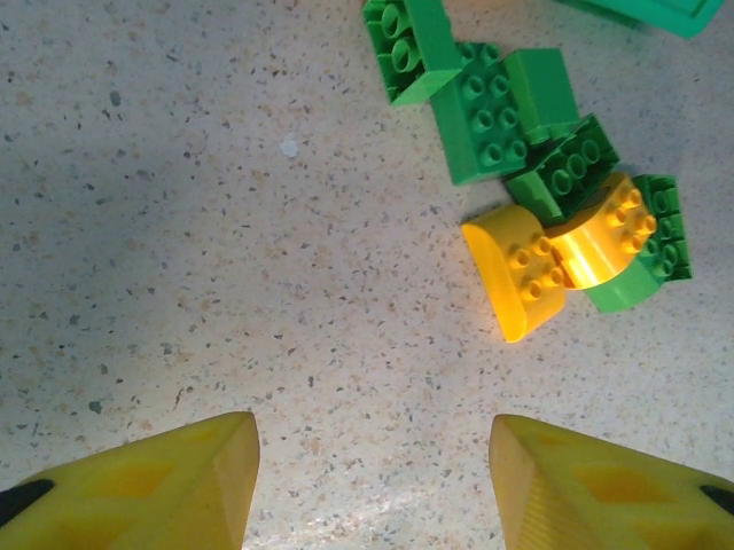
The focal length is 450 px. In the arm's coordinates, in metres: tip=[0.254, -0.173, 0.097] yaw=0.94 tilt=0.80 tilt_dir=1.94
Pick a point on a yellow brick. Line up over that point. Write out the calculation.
Yellow brick: at (522, 269)
Going straight down, the gripper lands at: (265, 400)
Gap right in the image ~ 0.111 m
Gap up in the image ~ 0.056 m
Image right, in the arm's axes = (cos(yaw), sin(yaw)) = (cos(0.94), sin(0.94)) = (0.590, 0.808)
Image up, in the arm's axes = (-sin(yaw), cos(yaw)) = (-0.808, 0.590)
Move = gap right * image right + gap up * image up = 0.111 * (0.590, 0.808) + 0.056 * (-0.808, 0.590) = (0.020, 0.123) m
Target = tip + move = (0.254, -0.173) + (0.020, 0.123) = (0.274, -0.050) m
Length of the move = sqrt(0.020**2 + 0.123**2) = 0.125 m
Lined up before moving (within 0.02 m)? 0.125 >= 0.02, so no
